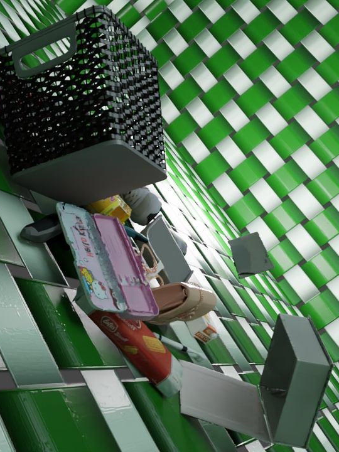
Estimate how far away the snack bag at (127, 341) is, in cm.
91.6
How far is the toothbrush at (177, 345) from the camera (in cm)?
110.1
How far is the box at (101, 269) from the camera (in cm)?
91.2
